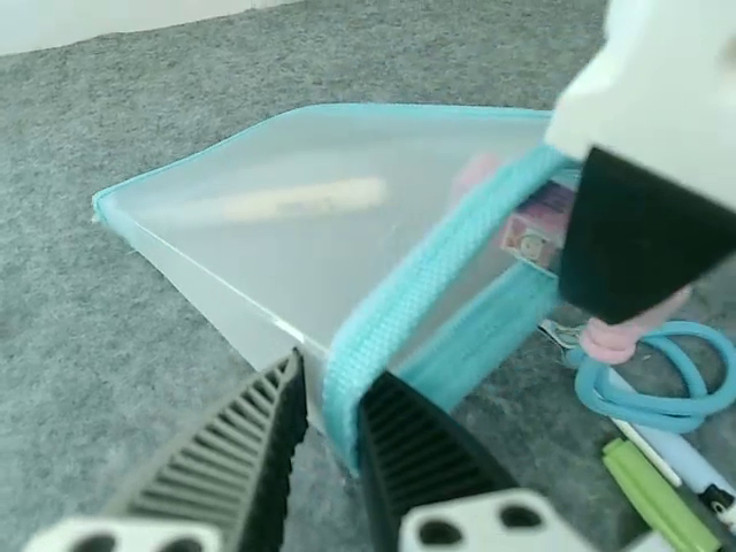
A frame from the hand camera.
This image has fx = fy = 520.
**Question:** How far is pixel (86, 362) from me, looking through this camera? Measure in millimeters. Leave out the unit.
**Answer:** 226

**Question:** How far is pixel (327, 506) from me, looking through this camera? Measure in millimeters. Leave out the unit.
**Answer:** 192

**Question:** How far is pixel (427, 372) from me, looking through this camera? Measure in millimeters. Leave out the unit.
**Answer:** 128

